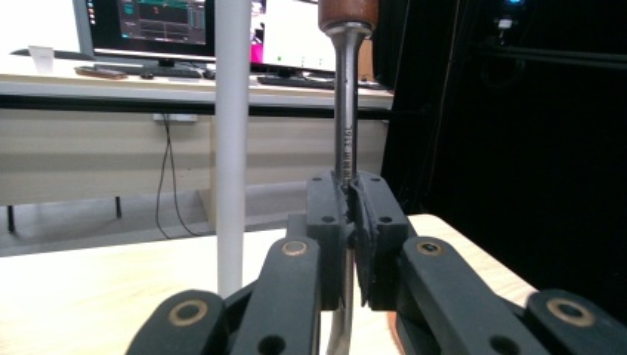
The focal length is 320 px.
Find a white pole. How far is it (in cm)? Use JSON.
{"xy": [234, 164], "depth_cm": 19.4}
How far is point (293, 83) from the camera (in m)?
1.605
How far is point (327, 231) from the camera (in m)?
0.080
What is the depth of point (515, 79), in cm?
116.7
